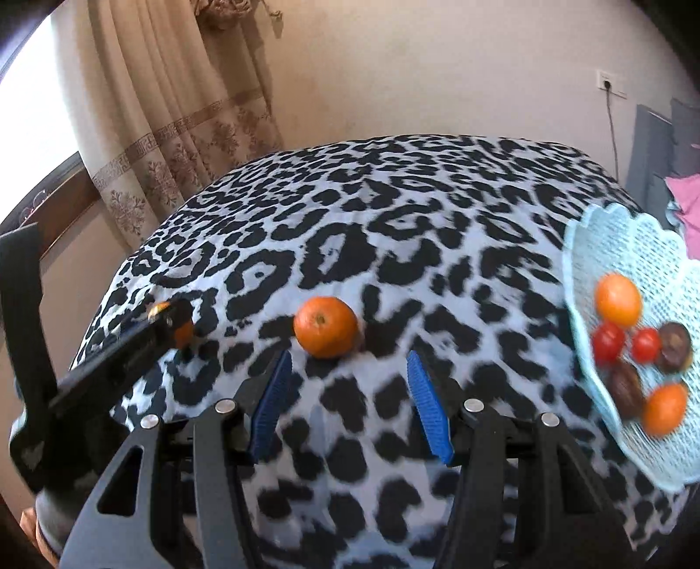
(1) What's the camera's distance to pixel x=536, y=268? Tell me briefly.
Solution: Its depth is about 0.176 m.
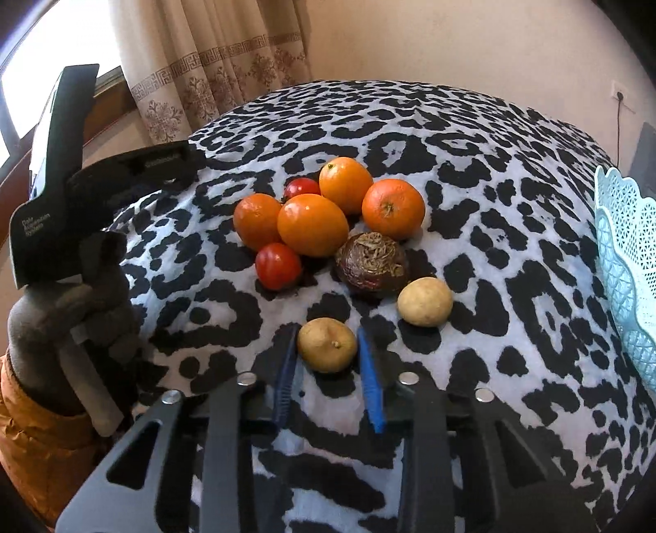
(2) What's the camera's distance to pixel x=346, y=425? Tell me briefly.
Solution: Its depth is about 0.102 m.
